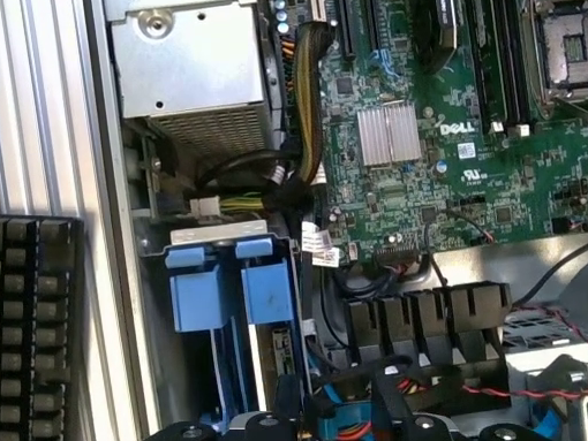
1. Does the dark keyboard at pixel x=7, y=271 need to move down or up in the image so that it reaches the motherboard at pixel x=483, y=98?
Up.
2. To put the dark keyboard at pixel x=7, y=271 at the circuit board at pixel x=506, y=181, which way in the frame must it move? Answer with up or down.
Up.
3. In camera-relative terms, what left/right, up/down and forward/back movement carries the motherboard at pixel x=483, y=98 to the position of the silver heatsink at pixel x=389, y=129?
Left: 7.4 centimetres; down: 2.6 centimetres; back: 0.4 centimetres.
4. Which way across the photo must the circuit board at pixel x=506, y=181 be dragged so that it reaches the silver heatsink at pixel x=389, y=129? Answer right or left.
Left.
5. Assuming the camera doesn't move, which way should the dark keyboard at pixel x=7, y=271 be pushed sideways so it sits in the horizontal centre of the image?
Right.
6. Would the silver heatsink at pixel x=389, y=129 be too wide for fingers opened to 2 centimetres?
Yes.
